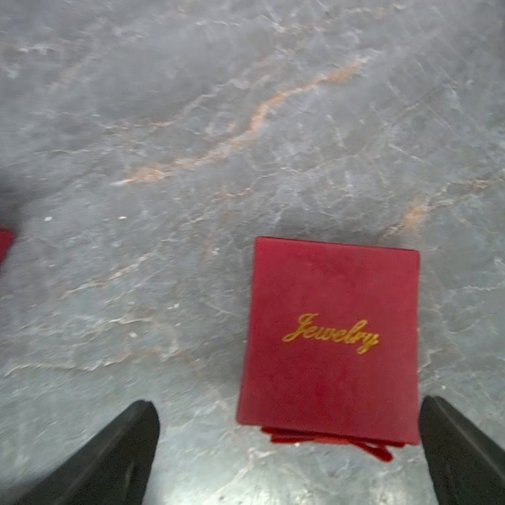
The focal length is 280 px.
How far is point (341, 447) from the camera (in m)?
0.15
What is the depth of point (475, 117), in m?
0.18
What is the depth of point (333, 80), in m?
0.19
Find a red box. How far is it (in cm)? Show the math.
Position in the image: (328, 386)
Opposite edges: (248, 342), (416, 356)
Size in pixels = sqrt((416 - 248)^2 + (356 - 342)^2) = 169 px
Actual size: about 8.0 cm
Depth = focal length * actual size / size in pixels = 280 * 8.0 / 169 = 13.3 cm
